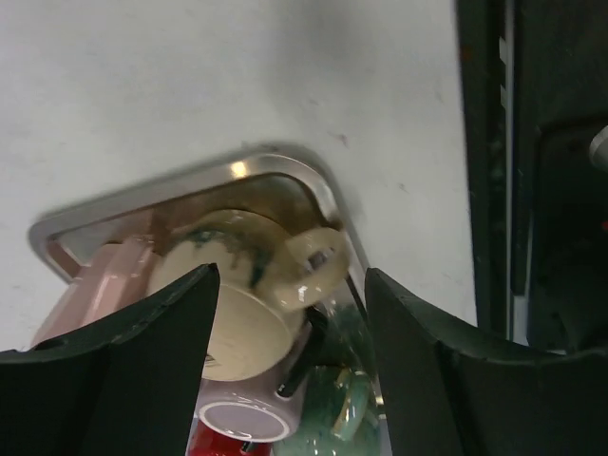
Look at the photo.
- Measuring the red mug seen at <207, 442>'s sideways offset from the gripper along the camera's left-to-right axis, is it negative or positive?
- negative
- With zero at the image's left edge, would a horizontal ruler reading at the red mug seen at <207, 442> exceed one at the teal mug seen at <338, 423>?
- no
